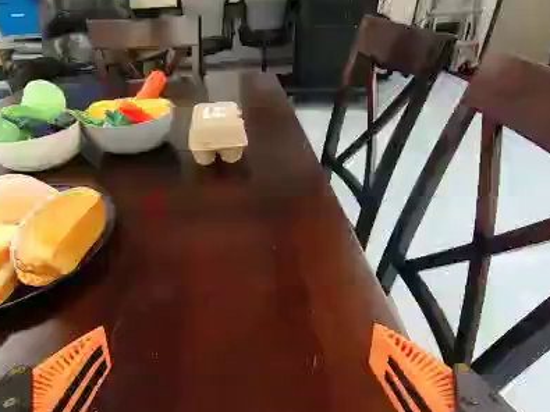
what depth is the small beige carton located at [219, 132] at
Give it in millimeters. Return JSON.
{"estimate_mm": 555}
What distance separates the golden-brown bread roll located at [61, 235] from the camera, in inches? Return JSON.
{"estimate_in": 12.6}
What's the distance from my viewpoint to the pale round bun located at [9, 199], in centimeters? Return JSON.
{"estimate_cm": 38.7}
